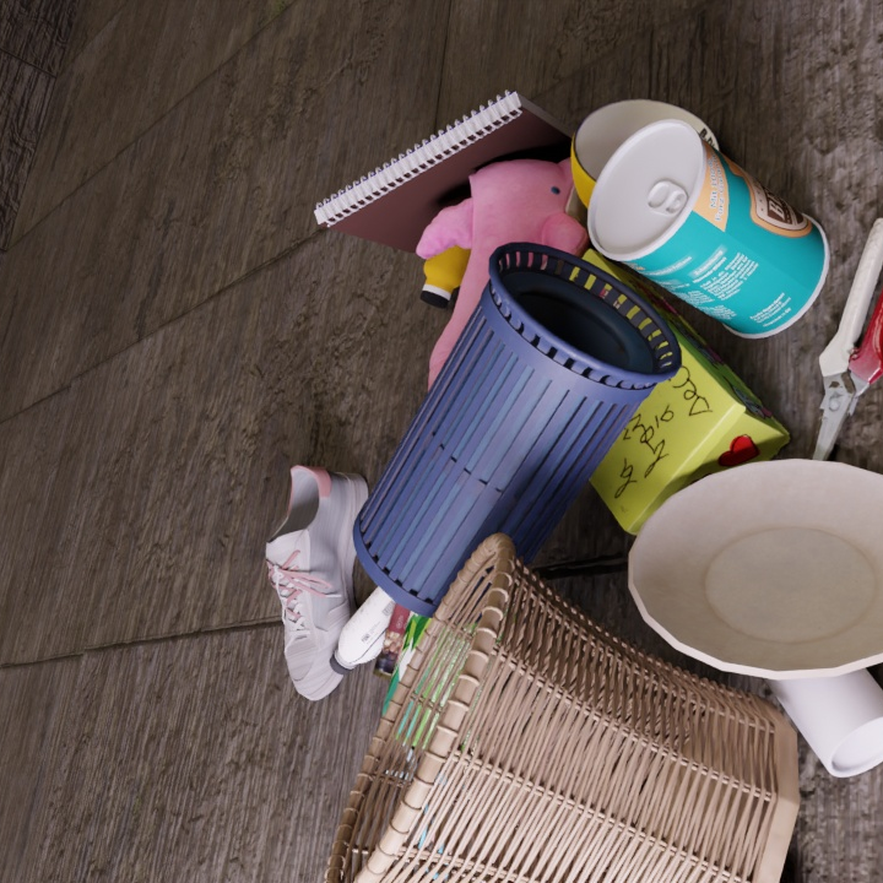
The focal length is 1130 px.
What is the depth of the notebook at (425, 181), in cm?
100.5
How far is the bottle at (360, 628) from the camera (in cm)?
103.2
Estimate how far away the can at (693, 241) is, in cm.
78.6
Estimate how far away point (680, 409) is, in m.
0.799
